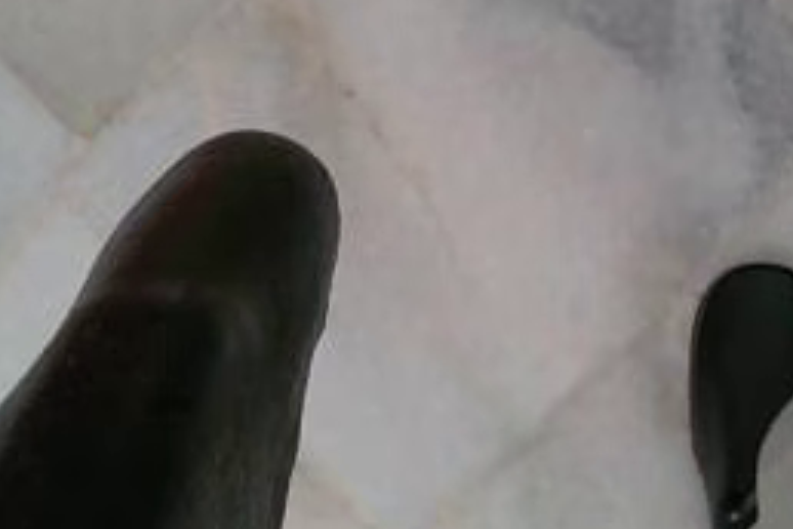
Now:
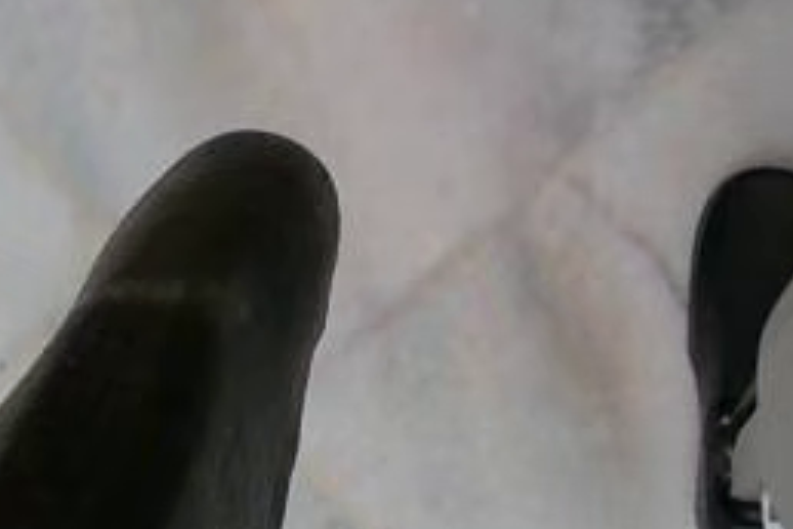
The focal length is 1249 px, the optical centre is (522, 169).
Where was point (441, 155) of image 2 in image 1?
[569, 281]
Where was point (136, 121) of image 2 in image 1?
hidden
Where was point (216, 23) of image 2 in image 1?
[339, 166]
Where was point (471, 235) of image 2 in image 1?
[604, 359]
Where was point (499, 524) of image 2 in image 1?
out of view
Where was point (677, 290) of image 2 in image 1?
out of view
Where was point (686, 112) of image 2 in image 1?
out of view
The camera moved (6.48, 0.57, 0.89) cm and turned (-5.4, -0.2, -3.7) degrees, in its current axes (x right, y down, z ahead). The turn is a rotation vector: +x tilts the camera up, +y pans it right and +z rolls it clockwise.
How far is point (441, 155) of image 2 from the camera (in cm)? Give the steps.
Same point in image 1: (569, 281)
Lens distortion: small
Without the rotation = (569, 281) rotated by (5.4, 0.2, 3.7) degrees = (570, 166)
Parallax in x = 570 − 441 = 129 px
Pixels from centre = 570 − 522 = 48 px
Depth = (focal length × move right − pixels from centre × move ahead) / parallax = (1249 × 6.48 − 48 × 0.89) / 129 = (8093.52 − 42.72) / 129 = 8050.8 / 129 = 62.4 cm
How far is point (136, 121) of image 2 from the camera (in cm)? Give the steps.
Same point in image 1: hidden, so can't triangulate
Depth ≈ 64.3 cm
